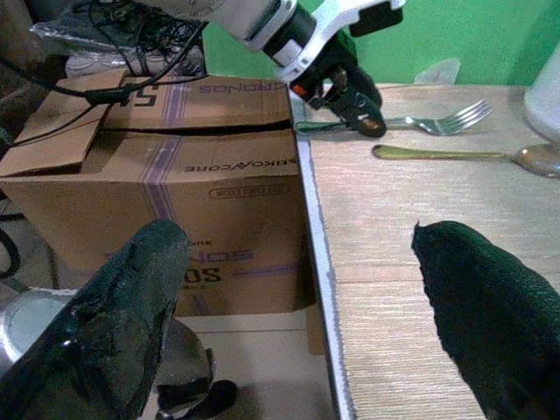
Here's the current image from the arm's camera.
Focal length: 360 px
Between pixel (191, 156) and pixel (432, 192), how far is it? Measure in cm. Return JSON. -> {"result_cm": 43}
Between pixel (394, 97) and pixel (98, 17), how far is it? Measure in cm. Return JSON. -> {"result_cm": 101}
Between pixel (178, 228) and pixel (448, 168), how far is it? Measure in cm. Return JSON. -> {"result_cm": 28}
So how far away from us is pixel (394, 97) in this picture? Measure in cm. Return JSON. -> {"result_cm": 38}
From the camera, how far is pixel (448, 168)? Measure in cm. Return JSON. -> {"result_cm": 31}
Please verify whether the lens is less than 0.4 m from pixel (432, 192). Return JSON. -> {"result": true}
